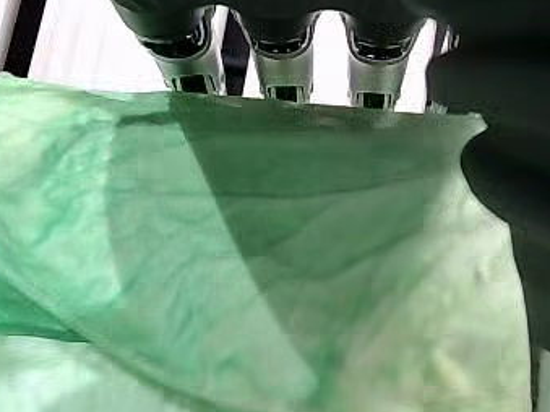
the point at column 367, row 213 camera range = 111 millimeters
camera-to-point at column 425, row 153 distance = 111 millimeters
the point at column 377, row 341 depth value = 102 millimeters
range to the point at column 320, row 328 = 107 millimeters
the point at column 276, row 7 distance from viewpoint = 89 millimeters
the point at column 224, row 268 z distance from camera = 118 millimeters
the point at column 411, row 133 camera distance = 114 millimeters
